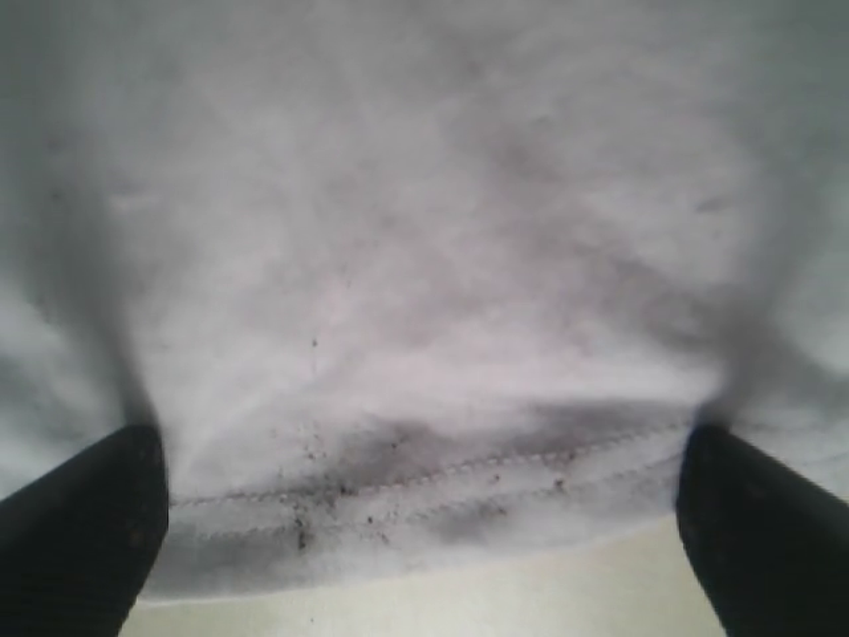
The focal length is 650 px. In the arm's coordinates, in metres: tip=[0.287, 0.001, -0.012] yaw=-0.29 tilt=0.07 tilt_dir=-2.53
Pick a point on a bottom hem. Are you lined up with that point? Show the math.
Bottom hem: pixel (425, 485)
Going straight down, the gripper lands at: (419, 466)
Error right in the image ≈ 0.001 m
Error up in the image ≈ -0.004 m
Image right, in the arm's axes = (cos(yaw), sin(yaw)) = (cos(-0.29), sin(-0.29)) = (0.958, -0.286)
Image up, in the arm's axes = (-sin(yaw), cos(yaw)) = (0.286, 0.958)
Move = error right * image right + error up * image up = 0.001 * (0.958, -0.286) + (-0.004) * (0.286, 0.958) = (0.000, -0.004) m
Target = tip + move = (0.287, 0.001) + (0.000, -0.004) = (0.287, -0.003) m
Distance to move = sqrt(0.000^2 + (-0.004)^2) = 0.004 m
Lined up (within 0.02 m)? 0.004 < 0.02, so yes
